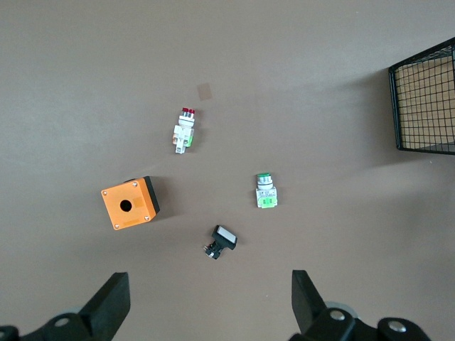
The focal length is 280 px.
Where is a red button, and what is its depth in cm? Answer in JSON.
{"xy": [185, 129], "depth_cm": 49.4}
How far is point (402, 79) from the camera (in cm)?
49.6
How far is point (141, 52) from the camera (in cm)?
50.8
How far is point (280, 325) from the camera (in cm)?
58.4
